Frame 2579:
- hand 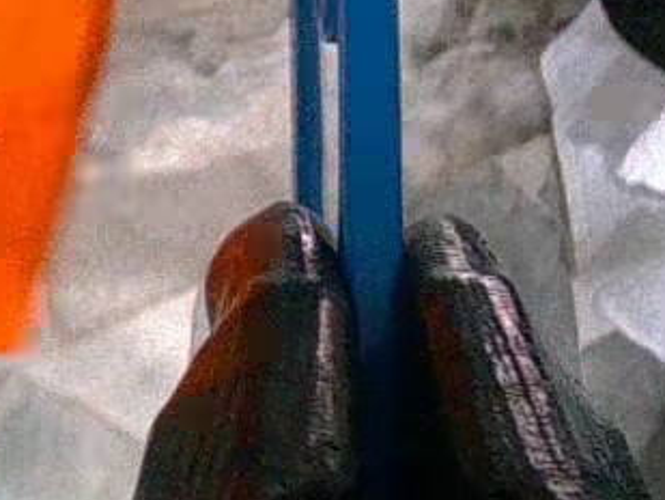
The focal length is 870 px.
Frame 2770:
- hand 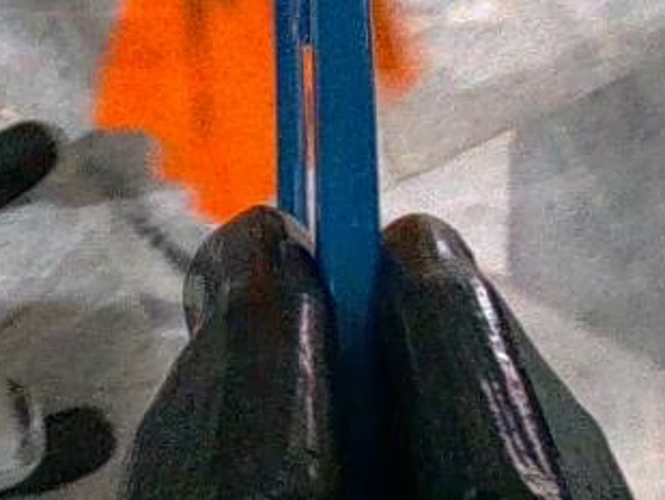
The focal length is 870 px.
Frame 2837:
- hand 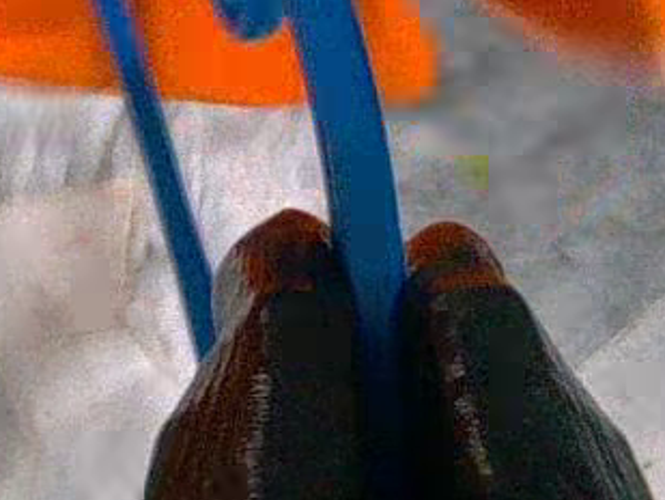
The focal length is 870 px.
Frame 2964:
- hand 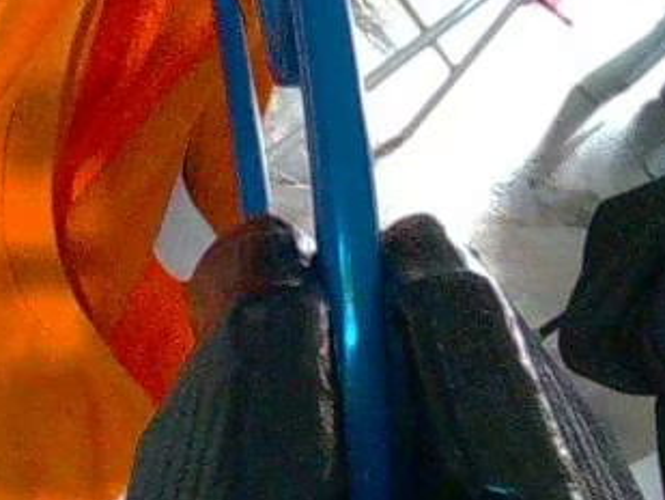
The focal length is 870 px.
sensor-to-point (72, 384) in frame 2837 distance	36 inches
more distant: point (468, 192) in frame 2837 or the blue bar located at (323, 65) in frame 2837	point (468, 192) in frame 2837
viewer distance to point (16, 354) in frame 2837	38 inches
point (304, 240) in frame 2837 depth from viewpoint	3 inches
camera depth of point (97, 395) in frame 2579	30 inches
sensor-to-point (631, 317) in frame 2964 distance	36 inches
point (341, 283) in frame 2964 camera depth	3 inches
